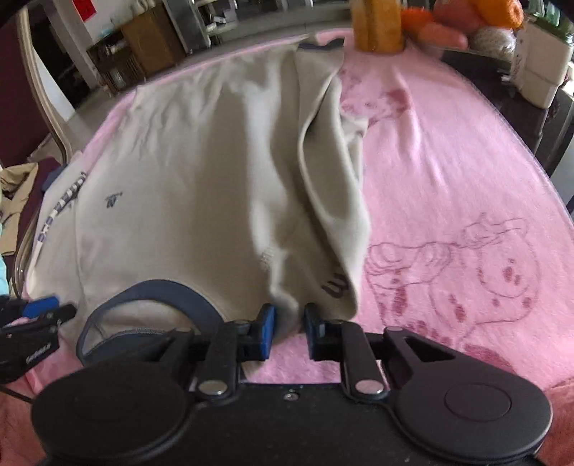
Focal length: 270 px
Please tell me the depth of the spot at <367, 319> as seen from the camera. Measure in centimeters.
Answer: About 15.7 cm.
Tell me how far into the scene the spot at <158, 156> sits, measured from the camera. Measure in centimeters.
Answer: About 29.0 cm.
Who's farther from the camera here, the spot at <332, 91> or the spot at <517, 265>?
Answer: The spot at <332, 91>.
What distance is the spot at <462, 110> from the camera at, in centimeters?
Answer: About 23.2 cm.
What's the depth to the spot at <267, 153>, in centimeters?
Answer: About 22.6 cm.
